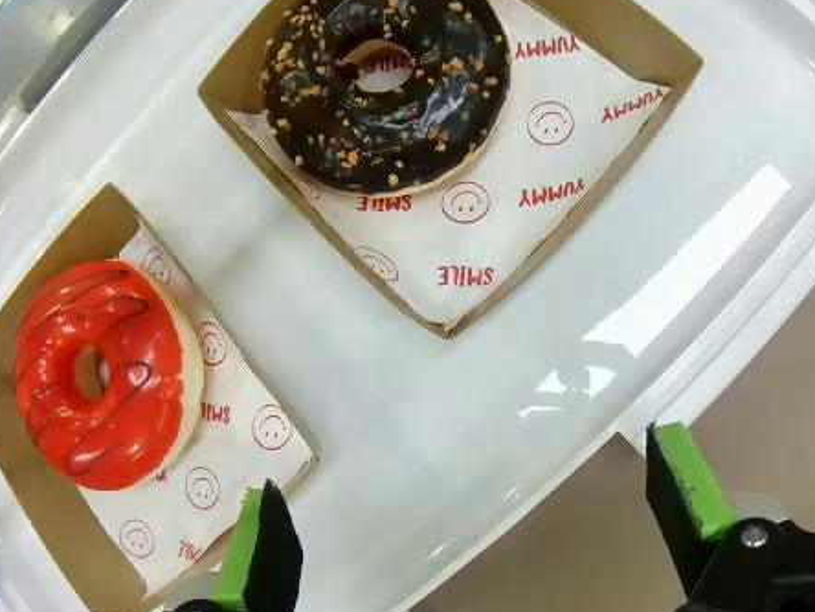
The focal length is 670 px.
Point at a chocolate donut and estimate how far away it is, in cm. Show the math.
Pixel: (358, 140)
Endpoints: (261, 77), (509, 77)
Span in the image = 509 - 261 = 248 px
True span ≈ 9.2 cm
Distance from the camera = focal length × true span / span in the image = 670 × 9.2 / 248 = 24.9 cm
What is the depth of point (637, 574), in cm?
21.9
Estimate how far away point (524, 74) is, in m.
0.25
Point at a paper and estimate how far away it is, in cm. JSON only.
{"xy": [445, 245], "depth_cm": 24.7}
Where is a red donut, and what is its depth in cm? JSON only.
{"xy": [107, 442], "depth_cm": 23.6}
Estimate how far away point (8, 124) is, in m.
0.30
